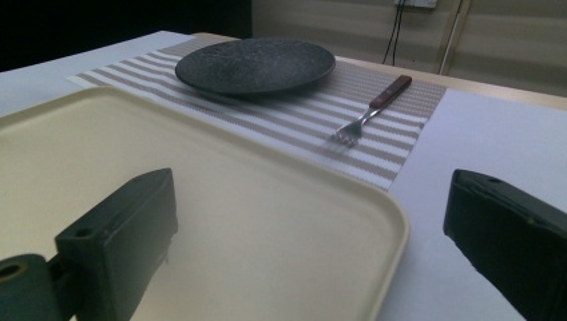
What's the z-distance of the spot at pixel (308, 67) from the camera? Roughly 383 millimeters
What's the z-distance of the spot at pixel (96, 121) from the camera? Roughly 300 millimeters
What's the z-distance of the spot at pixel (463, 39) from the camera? Roughly 1246 millimeters
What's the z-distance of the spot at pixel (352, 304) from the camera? Roughly 144 millimeters
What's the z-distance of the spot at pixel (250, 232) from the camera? Roughly 182 millimeters
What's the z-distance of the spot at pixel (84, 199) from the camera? Roughly 208 millimeters
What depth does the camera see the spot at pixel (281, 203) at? Roughly 200 millimeters
